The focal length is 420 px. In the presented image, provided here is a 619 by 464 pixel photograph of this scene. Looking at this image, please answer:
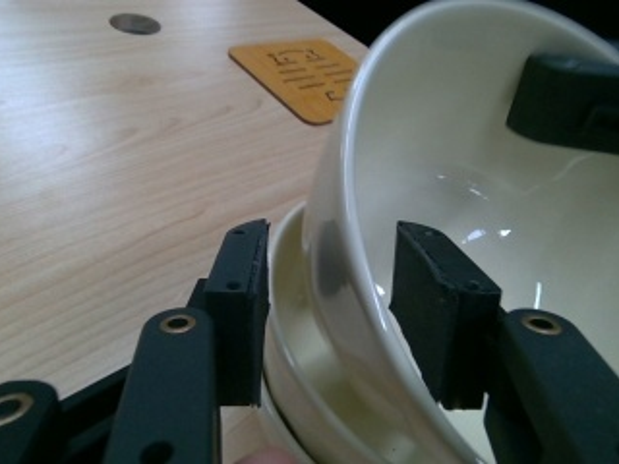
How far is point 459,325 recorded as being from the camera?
7.5 centimetres

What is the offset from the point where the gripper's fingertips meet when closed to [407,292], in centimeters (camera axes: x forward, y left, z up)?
(-1.7, -1.6, -0.6)

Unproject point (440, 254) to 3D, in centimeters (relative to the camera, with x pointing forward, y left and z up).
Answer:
(8.9, -2.7, -0.5)

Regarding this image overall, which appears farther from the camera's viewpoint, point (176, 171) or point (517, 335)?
point (176, 171)

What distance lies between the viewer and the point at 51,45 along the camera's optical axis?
1.150 feet

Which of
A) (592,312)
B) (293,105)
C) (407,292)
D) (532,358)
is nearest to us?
(532,358)

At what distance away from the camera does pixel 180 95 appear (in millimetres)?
348

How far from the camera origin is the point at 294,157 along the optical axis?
0.33 metres

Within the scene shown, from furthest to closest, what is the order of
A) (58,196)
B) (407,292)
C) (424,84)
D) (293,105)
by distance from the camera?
1. (293,105)
2. (58,196)
3. (424,84)
4. (407,292)

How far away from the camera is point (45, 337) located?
18.8cm

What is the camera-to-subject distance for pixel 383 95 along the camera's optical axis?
4.93 inches

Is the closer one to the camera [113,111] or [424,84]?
[424,84]

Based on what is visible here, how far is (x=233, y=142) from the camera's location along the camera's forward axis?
1.061 feet

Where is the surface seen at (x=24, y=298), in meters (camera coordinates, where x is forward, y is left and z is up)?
(0.197, 0.138, -0.032)

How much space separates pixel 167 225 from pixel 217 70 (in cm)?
20.4

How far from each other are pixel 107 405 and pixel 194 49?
407 mm

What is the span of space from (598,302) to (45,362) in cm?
23.3

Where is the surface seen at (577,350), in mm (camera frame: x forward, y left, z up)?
(64, -40, -18)

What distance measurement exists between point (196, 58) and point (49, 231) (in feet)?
0.79

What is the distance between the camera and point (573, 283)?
17.3 centimetres

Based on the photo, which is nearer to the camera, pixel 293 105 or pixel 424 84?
pixel 424 84

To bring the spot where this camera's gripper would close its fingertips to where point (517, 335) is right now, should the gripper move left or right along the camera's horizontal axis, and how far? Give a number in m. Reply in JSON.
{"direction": "right", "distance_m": 0.027}

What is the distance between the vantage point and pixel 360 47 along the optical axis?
1.700ft

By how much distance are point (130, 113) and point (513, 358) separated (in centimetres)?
32.0

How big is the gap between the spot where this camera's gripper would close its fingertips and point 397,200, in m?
0.06

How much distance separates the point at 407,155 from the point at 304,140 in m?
0.20

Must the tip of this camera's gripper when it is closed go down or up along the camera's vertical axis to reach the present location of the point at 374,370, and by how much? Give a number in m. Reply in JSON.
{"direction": "down", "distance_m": 0.020}
